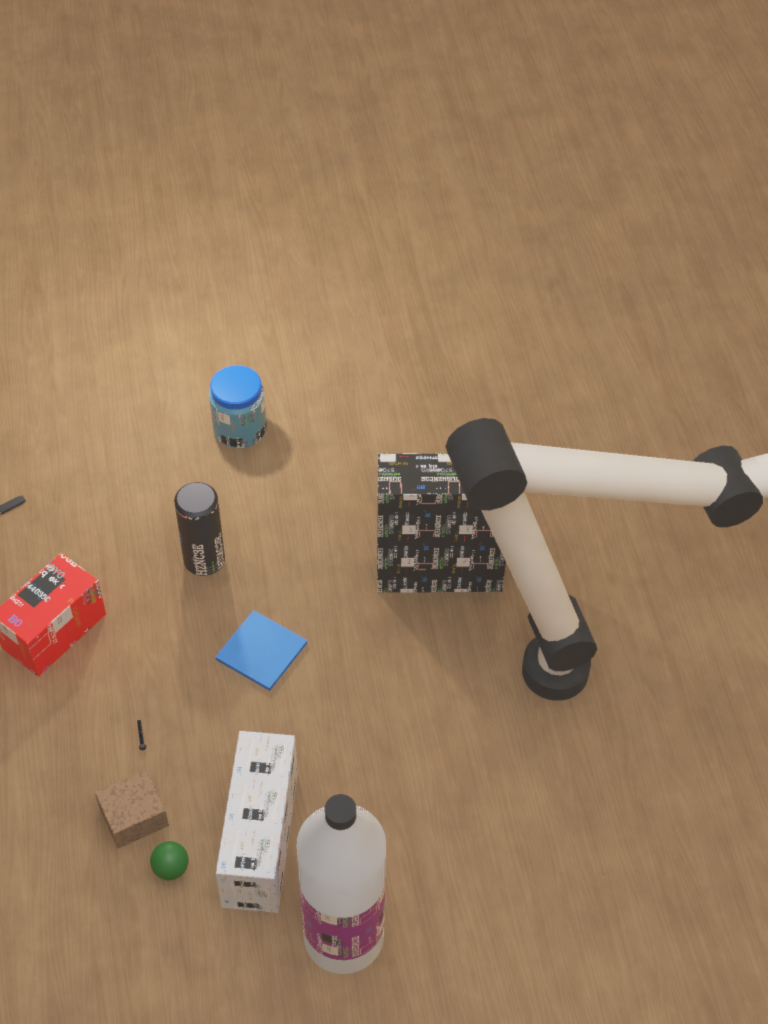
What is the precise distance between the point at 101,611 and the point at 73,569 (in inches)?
2.81

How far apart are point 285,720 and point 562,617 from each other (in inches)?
14.19

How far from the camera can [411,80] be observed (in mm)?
2647

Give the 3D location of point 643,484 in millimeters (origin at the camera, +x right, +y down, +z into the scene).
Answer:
(270, -29, 1698)

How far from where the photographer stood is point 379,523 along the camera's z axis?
6.355ft

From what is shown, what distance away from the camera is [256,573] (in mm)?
2072

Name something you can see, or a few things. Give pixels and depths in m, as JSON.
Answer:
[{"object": "bottle", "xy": [342, 885], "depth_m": 1.576}]

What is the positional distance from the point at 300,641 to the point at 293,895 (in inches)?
12.88

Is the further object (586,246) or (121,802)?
(586,246)

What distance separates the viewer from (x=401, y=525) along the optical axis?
194.1 centimetres

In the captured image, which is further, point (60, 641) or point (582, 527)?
point (582, 527)

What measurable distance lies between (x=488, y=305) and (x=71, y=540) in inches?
27.31

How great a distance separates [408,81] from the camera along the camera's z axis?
2.646m

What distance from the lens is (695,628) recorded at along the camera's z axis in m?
2.030

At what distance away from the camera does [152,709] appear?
6.411 feet

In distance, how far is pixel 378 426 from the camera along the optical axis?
2.217 meters

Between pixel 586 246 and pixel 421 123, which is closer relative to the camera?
pixel 586 246

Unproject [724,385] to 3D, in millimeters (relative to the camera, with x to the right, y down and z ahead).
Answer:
(473, -176, 2267)
